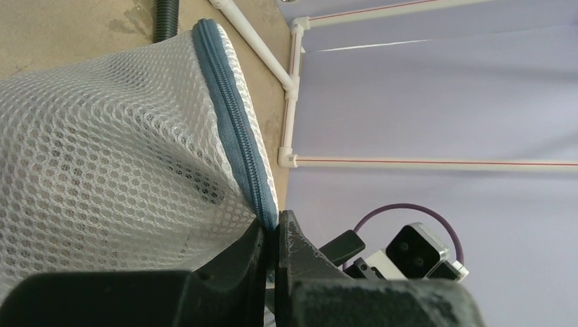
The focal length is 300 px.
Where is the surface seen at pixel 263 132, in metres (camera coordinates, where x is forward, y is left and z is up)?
(0.672, 0.057, 0.069)

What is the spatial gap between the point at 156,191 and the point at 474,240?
73.8 centimetres

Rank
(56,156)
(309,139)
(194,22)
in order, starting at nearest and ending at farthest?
(56,156) < (194,22) < (309,139)

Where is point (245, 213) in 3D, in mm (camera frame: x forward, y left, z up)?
(129, 18, -21)

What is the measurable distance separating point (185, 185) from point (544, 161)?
0.79 m

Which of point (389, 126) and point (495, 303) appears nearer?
point (495, 303)

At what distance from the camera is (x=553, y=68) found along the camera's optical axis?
706 millimetres

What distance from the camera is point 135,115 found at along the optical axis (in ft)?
0.42

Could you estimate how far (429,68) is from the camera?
0.81m

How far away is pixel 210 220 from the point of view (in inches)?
5.48

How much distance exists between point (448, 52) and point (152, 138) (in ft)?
2.89

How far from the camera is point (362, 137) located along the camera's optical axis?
82.2 centimetres

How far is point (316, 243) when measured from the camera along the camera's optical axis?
0.79m

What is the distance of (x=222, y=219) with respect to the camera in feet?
0.45

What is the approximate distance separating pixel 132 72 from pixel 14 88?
0.151ft

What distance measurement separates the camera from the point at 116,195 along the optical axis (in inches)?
5.20

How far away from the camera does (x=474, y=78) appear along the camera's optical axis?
76.3 centimetres

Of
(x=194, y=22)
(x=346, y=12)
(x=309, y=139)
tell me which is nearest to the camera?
(x=194, y=22)

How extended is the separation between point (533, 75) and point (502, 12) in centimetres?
17.1

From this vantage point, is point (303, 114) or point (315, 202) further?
point (303, 114)

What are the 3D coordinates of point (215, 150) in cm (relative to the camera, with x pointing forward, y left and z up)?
(12.4, 3.0, 0.5)

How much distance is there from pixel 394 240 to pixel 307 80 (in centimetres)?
72.4
